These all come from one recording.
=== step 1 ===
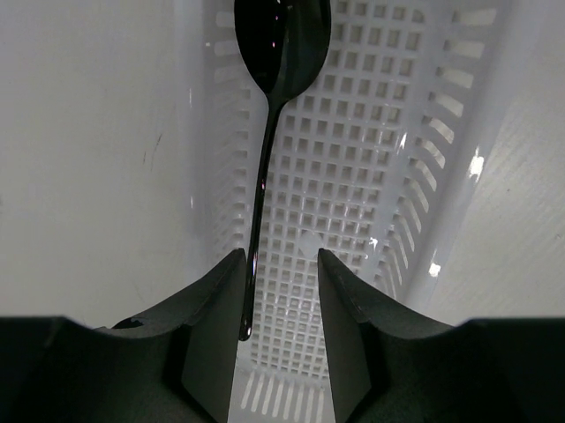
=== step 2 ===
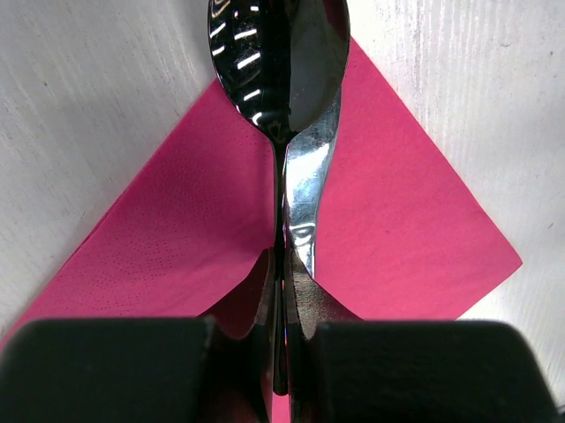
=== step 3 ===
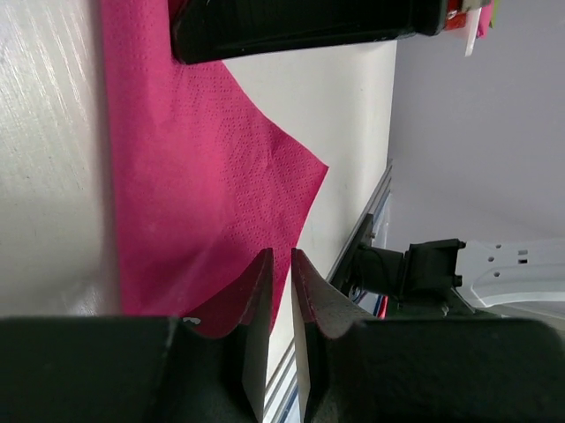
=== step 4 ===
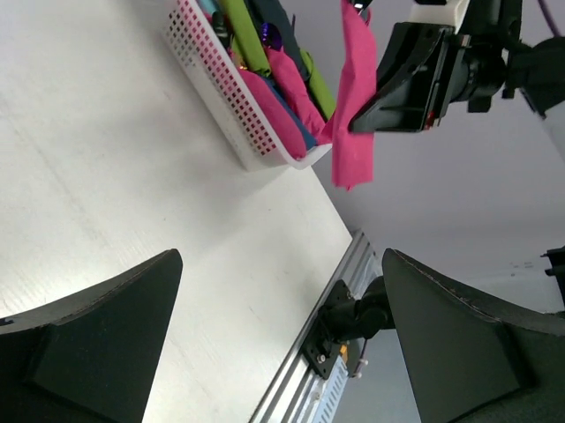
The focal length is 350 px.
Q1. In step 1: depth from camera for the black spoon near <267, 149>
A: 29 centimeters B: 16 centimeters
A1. B

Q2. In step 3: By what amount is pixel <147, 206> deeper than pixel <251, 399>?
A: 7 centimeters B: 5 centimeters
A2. B

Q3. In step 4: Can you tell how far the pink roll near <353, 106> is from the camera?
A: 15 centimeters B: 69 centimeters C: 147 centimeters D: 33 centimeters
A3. D

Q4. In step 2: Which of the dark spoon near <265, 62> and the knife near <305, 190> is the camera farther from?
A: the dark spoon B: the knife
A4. B

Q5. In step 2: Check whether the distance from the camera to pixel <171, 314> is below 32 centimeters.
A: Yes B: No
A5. A

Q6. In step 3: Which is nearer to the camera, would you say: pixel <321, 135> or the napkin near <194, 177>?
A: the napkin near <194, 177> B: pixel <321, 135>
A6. A

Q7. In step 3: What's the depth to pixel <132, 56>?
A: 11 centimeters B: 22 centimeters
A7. A

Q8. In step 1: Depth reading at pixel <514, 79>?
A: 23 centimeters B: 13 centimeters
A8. B

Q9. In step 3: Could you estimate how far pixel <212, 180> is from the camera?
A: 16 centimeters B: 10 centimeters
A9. A

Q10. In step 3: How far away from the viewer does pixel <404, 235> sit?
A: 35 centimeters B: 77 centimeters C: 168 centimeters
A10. B

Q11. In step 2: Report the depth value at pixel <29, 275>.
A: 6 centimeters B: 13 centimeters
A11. B

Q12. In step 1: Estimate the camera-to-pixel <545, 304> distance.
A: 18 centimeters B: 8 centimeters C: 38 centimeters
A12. A

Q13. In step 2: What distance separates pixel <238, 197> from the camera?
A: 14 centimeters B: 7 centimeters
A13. A

